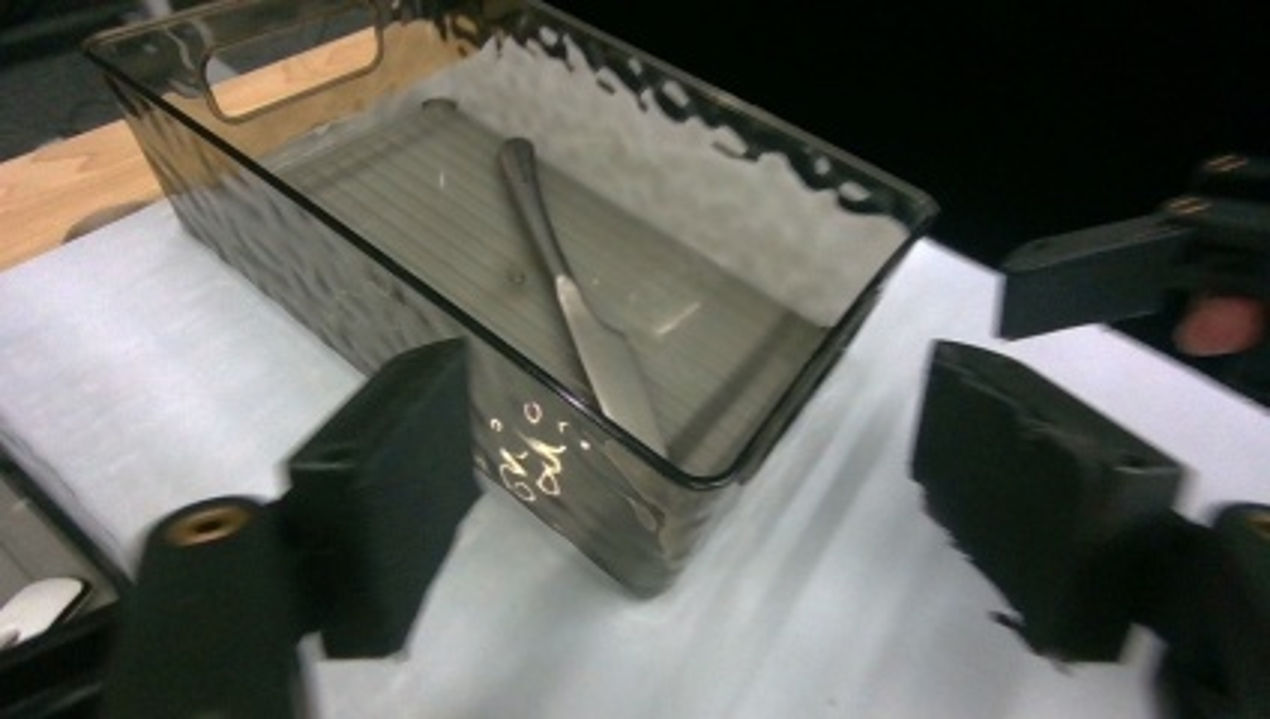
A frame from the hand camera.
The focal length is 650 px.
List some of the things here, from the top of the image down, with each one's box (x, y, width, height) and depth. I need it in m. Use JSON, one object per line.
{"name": "transparent gray plastic bin", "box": [87, 0, 848, 593], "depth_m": 0.315}
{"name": "butter knife", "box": [497, 138, 168, 317], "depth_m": 0.261}

